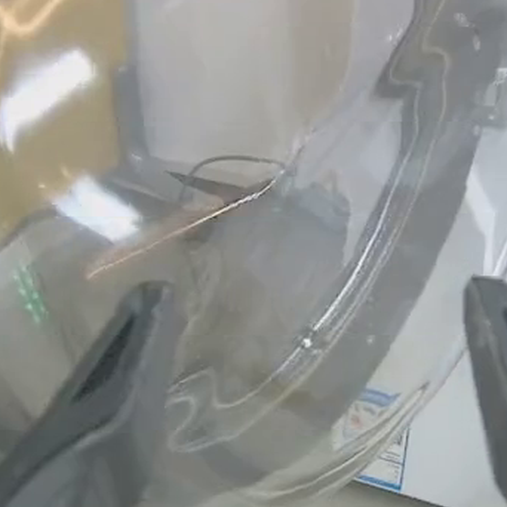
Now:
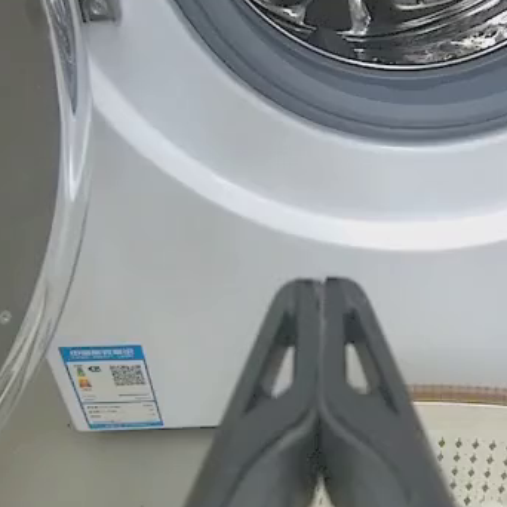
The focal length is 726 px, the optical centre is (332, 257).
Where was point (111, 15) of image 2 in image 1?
[494, 121]
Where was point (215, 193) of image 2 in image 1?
out of view
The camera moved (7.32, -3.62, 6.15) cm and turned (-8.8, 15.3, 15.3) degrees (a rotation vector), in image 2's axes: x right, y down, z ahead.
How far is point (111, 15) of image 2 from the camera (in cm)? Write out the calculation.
Same point in image 1: (494, 121)
Lens distortion: small
Corrected for the turn = (494, 121) rotated by (8.8, -15.3, -15.3) degrees = (244, -8)
Parallax in x = 244 - 111 = 133 px
Pixels from centre = 244 - 332 = -88 px
Depth = (focal length * move right - pixels from centre * move ahead) / parallax = (726 * 7.32 - (-88) * 6.15) / 133 = (5314.32 - (-541.2)) / 133 = 5855.52 / 133 = 44.0 cm
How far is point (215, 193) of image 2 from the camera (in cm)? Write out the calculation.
Same point in image 1: out of view, so can't triangulate
Depth ≈ 50.3 cm
